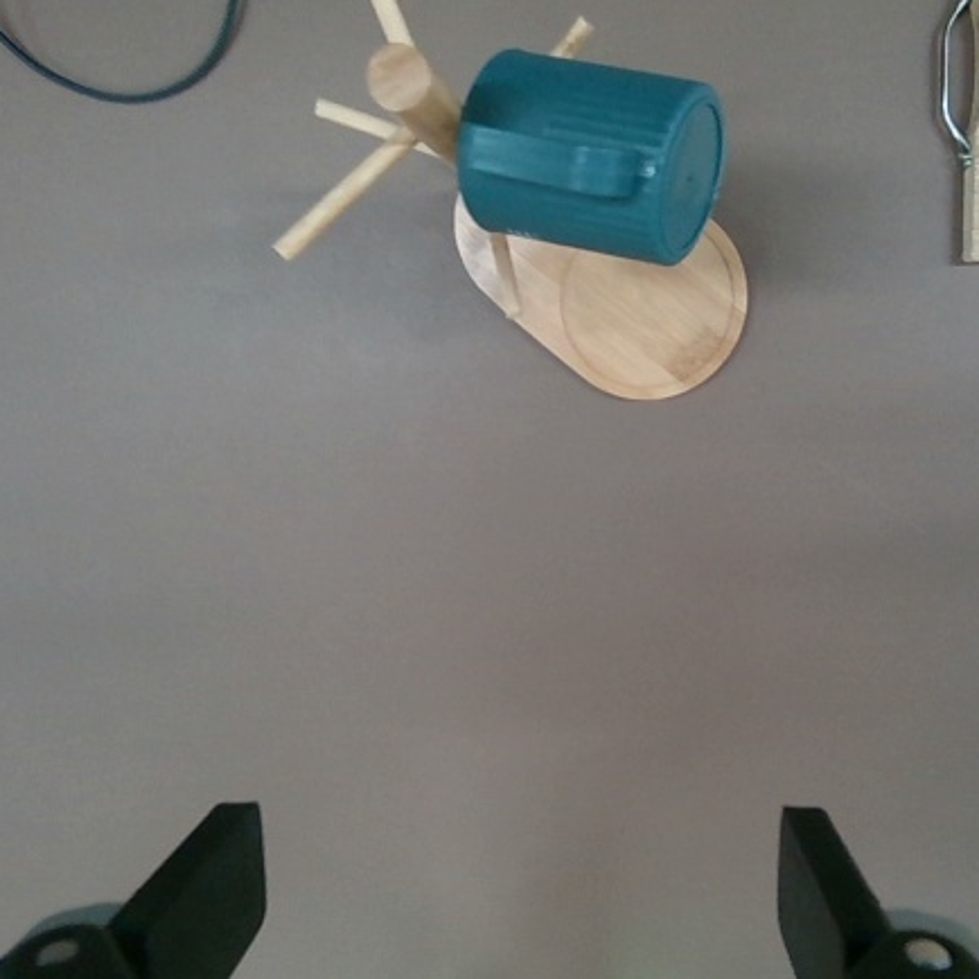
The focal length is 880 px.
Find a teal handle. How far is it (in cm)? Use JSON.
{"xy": [571, 168], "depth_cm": 34.9}
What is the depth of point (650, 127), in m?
0.346
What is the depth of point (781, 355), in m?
0.615
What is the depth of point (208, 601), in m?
0.683
